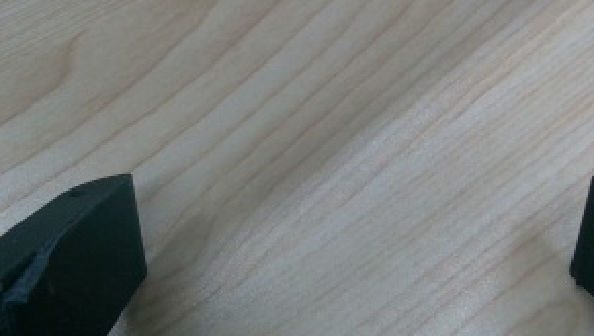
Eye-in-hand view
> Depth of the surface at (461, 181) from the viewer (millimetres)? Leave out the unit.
99
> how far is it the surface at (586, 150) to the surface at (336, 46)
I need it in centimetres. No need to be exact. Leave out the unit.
7
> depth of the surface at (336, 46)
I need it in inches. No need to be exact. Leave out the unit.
5
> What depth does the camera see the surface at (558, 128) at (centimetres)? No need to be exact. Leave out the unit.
10
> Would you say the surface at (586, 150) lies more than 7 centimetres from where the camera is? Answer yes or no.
Yes.
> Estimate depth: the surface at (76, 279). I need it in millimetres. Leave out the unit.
67
